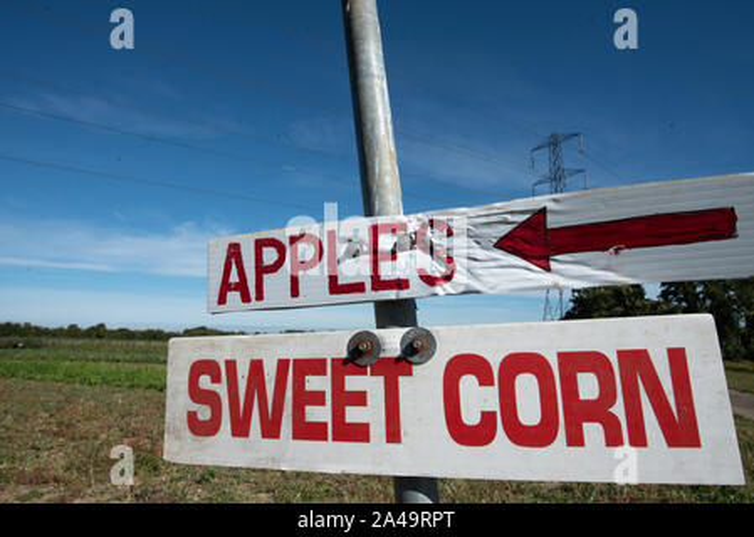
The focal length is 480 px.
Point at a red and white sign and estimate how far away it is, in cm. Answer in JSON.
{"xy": [467, 401], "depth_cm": 76.4}
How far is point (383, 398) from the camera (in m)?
0.80
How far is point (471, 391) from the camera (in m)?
0.77
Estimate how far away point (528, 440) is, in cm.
73.0
